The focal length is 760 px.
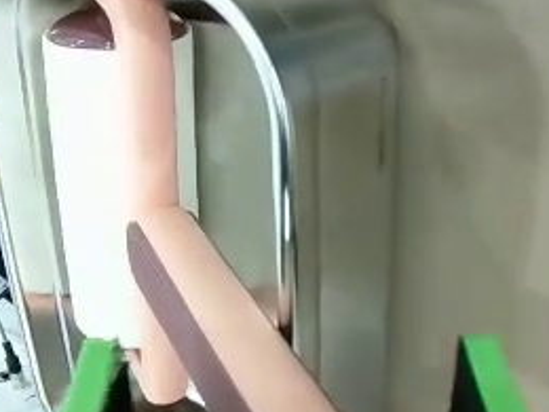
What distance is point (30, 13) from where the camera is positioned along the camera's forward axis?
0.218m

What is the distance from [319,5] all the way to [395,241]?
7.1 cm

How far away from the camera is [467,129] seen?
17.8 centimetres

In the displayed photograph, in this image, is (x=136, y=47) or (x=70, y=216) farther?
(x=70, y=216)

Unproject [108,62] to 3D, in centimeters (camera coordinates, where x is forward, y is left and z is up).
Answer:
(19.4, 4.3, 3.7)

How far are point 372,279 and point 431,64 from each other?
5.7cm

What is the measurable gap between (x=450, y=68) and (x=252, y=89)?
0.067 metres

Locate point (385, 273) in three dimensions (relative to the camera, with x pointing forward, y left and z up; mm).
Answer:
(202, -29, -18)

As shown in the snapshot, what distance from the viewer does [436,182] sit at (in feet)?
0.622

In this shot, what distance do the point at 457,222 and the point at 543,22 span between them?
0.186 feet

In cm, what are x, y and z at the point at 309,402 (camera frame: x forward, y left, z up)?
(13.5, -0.6, -3.5)

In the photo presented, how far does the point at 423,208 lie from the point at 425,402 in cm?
6.2

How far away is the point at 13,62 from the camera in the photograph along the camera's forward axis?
223 millimetres

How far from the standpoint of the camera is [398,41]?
18.4 centimetres

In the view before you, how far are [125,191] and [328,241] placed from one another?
0.214 ft

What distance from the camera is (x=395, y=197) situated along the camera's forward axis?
7.83 inches

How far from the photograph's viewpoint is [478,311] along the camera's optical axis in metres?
0.194

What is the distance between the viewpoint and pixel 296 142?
14.5 cm

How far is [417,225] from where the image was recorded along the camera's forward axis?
19.8cm
